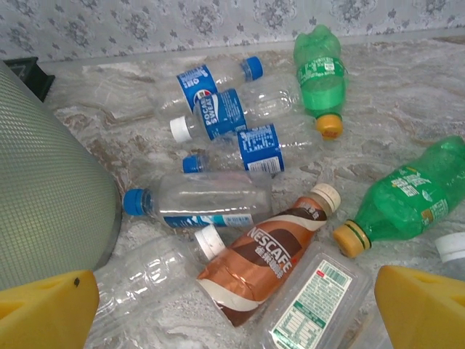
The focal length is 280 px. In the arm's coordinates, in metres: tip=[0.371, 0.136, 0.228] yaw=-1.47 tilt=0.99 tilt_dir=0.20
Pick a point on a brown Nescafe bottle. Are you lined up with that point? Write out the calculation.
Brown Nescafe bottle: at (265, 262)
Where the gripper would land if lowered vertically: (268, 318)
Offset right in the image ≈ 0.001 m
Offset up in the image ≈ 0.043 m
Image right, in the arm's axes = (cos(yaw), sin(yaw)) = (cos(-1.47), sin(-1.47)) = (0.101, -0.995)
Image up, in the arm's axes = (-sin(yaw), cos(yaw)) = (0.995, 0.101)
Move = offset right × image right + offset up × image up = 0.001 × (0.101, -0.995) + 0.043 × (0.995, 0.101) = (0.043, 0.003) m
Goal = tip + move = (0.371, 0.136) + (0.043, 0.003) = (0.414, 0.139) m
Length of the move = √(0.043² + 0.003²) = 0.043 m
Lined up (within 0.02 m)? 0.043 ≥ 0.02, so no
